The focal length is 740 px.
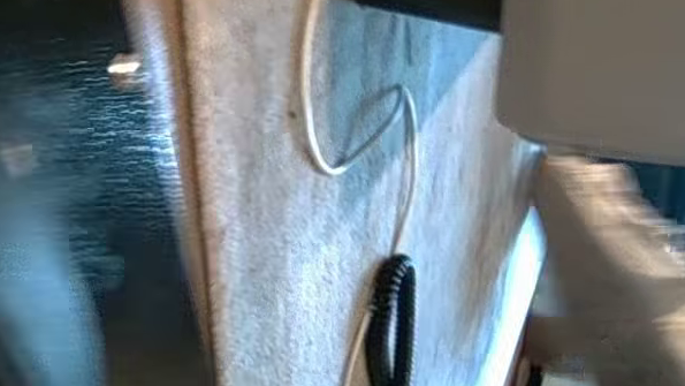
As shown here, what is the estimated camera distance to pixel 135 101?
370mm

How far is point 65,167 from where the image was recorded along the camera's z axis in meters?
0.321

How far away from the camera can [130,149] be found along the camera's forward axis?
1.226 feet

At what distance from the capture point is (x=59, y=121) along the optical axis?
1.035 feet

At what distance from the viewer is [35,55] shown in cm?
29.7
